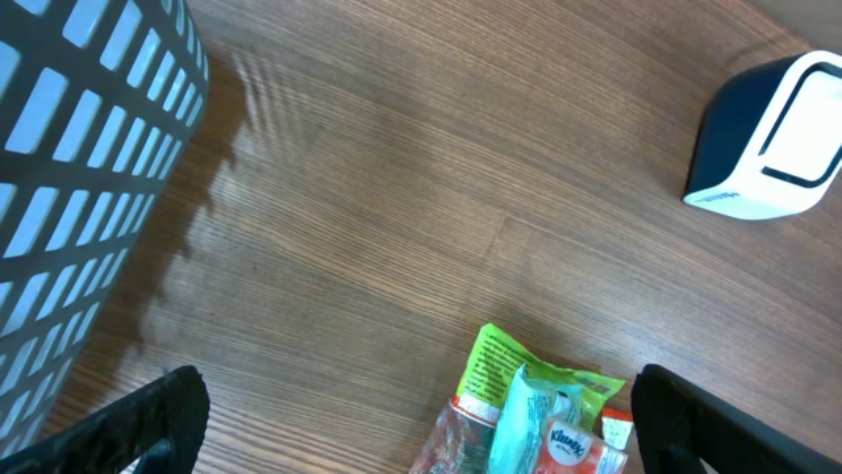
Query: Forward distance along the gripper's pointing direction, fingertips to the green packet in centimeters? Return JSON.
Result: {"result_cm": 19.0}
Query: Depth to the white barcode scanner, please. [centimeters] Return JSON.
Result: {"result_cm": 32.7}
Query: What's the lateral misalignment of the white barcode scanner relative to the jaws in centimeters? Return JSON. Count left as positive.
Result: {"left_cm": -26.8}
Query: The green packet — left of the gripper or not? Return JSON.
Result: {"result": false}
